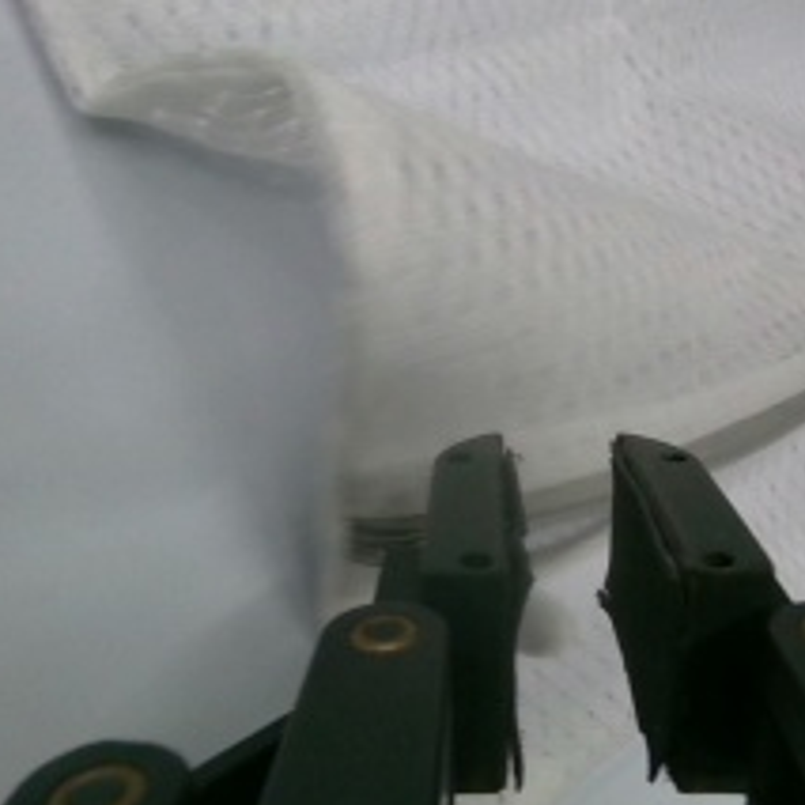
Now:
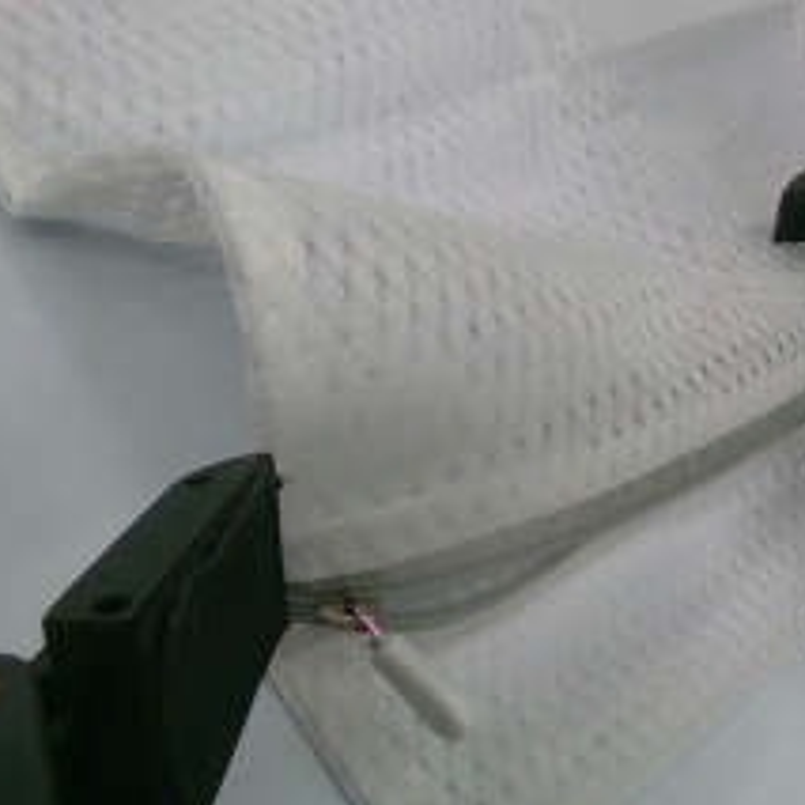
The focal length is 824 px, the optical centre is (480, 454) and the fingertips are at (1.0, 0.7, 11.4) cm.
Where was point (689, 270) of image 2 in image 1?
[744, 235]
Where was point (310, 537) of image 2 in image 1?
[379, 473]
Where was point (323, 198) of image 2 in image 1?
[414, 121]
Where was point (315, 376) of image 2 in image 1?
[406, 304]
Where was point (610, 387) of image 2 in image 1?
[682, 342]
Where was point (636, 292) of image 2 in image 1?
[702, 251]
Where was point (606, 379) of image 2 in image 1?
[678, 334]
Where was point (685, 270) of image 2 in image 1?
[741, 235]
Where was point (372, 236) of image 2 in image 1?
[463, 165]
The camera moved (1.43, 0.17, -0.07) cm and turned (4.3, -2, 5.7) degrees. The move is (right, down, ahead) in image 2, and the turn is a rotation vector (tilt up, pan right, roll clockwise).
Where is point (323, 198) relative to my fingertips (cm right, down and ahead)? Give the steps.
Same point in image 1: (414, 121)
Lens distortion: small
Without the rotation = (414, 121) rotated by (-4.3, 2, -5.7) degrees = (415, 198)
Shift in x = 415 - 323 = 92 px
Pixels from centre = 415 - 480 = -65 px
Depth = (focal length * move right - pixels from centre * move ahead) / shift = (824 * 1.43 - (-65) * (-0.07)) / 92 = (1178.32 - 4.55) / 92 = 1173.77 / 92 = 12.8 cm
Right of the camera = (x - centre x) * depth / focal length = (323 - 480) * 12.8 / 824 = -2.4 cm
Down from the camera = (y - centre y) * depth / focal length = (198 - 454) * 12.8 / 824 = -4.0 cm
From the fingertips = (right, down, depth) - fingertips = (-2.4, -4.0, 12.8) - (1.0, 0.7, 11.4) = (-3.4, -4.7, 1.4) cm
Is that point where the fingertips would close? no
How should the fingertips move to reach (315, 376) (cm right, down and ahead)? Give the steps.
Same point in image 1: (406, 304)
Lens distortion: small
Without the rotation = (406, 304) rotated by (-4.3, 2, -5.7) degrees = (424, 374)
Shift in x = 424 - 315 = 109 px
Pixels from centre = 424 - 480 = -56 px
Depth = (focal length * move right - pixels from centre * move ahead) / shift = (824 * 1.43 - (-56) * (-0.07)) / 109 = (1178.32 - 3.92) / 109 = 1174.4 / 109 = 10.8 cm
Right of the camera = (x - centre x) * depth / focal length = (315 - 480) * 10.8 / 824 = -2.2 cm
Down from the camera = (y - centre y) * depth / focal length = (376 - 454) * 10.8 / 824 = -1.0 cm
From the fingertips = (right, down, depth) - fingertips = (-2.2, -1.0, 10.8) - (1.0, 0.7, 11.4) = (-3.2, -1.7, -0.6) cm
Is that point where the fingertips would close? no
